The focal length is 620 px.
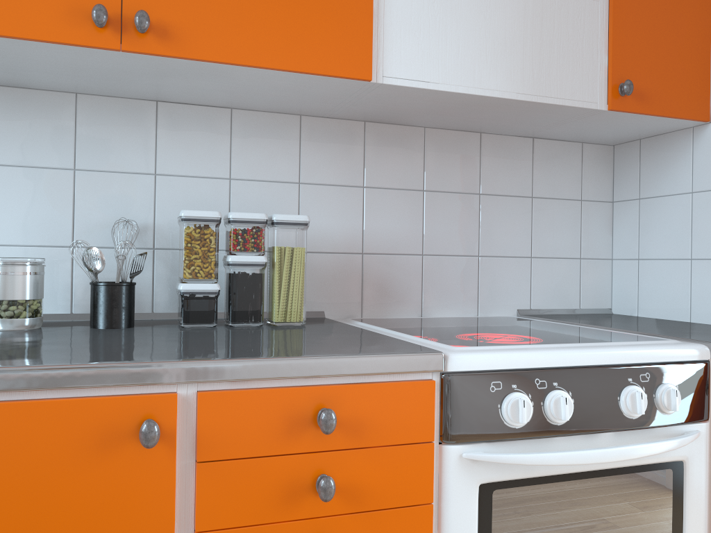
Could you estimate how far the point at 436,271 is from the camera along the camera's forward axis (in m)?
1.80

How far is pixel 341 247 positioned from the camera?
5.58 ft

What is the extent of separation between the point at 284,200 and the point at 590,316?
100 cm

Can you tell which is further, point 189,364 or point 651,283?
point 651,283

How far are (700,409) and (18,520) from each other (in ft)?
4.03

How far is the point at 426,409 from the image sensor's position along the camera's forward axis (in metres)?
1.04

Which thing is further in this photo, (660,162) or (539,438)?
(660,162)

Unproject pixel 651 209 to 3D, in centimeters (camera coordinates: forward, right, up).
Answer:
(185, 95, 15)

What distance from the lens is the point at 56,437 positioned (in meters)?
0.85

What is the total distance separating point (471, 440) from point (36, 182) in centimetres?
113

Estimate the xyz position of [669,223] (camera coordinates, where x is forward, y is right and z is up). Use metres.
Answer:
(1.79, 0.97, 0.11)

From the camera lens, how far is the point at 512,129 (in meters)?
1.80

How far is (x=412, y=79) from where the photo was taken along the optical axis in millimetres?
1390

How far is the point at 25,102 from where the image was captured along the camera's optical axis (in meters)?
1.45

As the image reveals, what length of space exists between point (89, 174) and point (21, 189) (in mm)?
154

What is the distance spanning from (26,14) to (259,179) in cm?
66

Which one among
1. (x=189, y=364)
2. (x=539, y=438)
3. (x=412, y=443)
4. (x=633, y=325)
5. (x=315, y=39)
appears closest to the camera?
(x=189, y=364)

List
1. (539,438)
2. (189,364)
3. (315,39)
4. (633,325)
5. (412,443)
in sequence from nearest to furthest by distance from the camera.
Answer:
(189,364), (412,443), (539,438), (315,39), (633,325)

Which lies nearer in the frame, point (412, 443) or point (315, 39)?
point (412, 443)

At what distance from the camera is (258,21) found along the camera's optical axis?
126 centimetres

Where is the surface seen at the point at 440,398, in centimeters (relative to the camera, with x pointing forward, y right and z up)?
(106, 18, -24)

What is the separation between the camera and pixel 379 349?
1067 millimetres

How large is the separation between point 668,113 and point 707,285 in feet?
1.57
